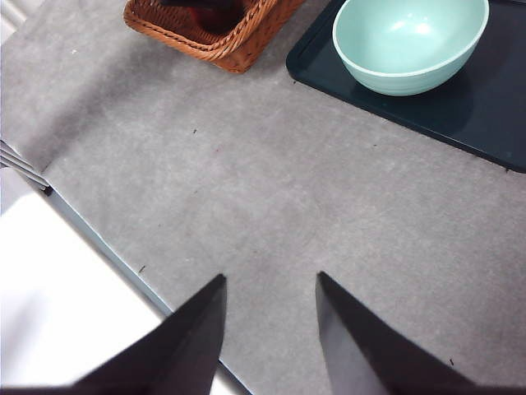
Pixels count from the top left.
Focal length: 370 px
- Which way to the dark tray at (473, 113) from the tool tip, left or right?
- right
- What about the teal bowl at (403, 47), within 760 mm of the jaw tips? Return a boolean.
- true
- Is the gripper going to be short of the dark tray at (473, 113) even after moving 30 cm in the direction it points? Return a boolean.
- false
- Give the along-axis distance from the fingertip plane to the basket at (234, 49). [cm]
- roughly 28.6 cm
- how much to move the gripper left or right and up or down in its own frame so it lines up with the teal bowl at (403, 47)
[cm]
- right by 13.0 cm, up by 7.6 cm
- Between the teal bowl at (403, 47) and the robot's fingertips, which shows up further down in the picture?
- the robot's fingertips
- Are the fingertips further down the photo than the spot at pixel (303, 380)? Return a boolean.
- false
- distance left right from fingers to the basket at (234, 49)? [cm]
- left by 3.4 cm
